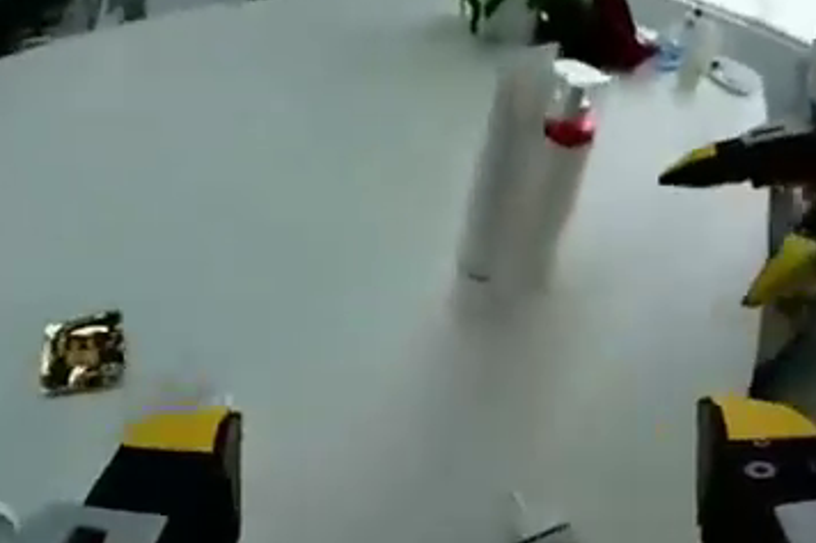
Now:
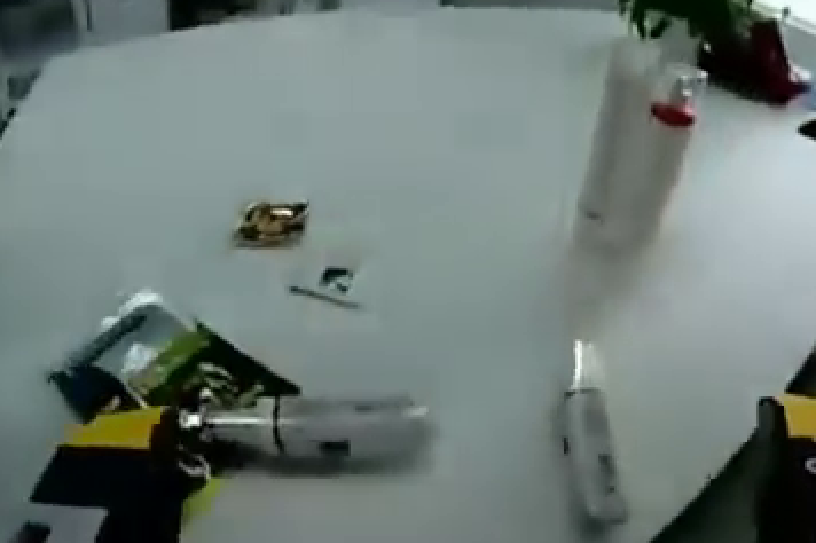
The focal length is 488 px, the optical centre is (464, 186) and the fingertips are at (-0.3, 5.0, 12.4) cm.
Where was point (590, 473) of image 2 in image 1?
out of view
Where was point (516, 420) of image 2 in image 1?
out of view
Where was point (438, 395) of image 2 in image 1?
out of view
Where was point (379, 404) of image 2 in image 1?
out of view
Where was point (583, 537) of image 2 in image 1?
out of view
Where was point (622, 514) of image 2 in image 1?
out of view
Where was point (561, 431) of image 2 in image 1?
out of view
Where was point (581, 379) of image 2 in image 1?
[536, 522]
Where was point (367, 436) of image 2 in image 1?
out of view
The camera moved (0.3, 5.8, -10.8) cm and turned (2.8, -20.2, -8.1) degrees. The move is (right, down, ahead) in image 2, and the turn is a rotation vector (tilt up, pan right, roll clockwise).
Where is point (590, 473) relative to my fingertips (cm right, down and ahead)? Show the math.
Same point in image 1: out of view, so can't triangulate
Estimated depth ≈ 21.9 cm
Right of the camera ≈ 6.6 cm
Down from the camera ≈ 15.2 cm
From the fingertips = (right, down, depth) - fingertips = (6.6, 15.2, 21.9) - (-0.3, 5.0, 12.4) = (6.9, 10.2, 9.5) cm
Is that point where the fingertips would close? no
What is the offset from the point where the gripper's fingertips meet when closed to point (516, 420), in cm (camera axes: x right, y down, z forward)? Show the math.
Same point in image 1: out of view, so can't triangulate
Estimated depth ≈ 27.3 cm
Right of the camera ≈ 3.2 cm
Down from the camera ≈ 14.4 cm
From the fingertips = (right, down, depth) - fingertips = (3.2, 14.4, 27.3) - (-0.3, 5.0, 12.4) = (3.5, 9.4, 14.9) cm
Is that point where the fingertips would close? no
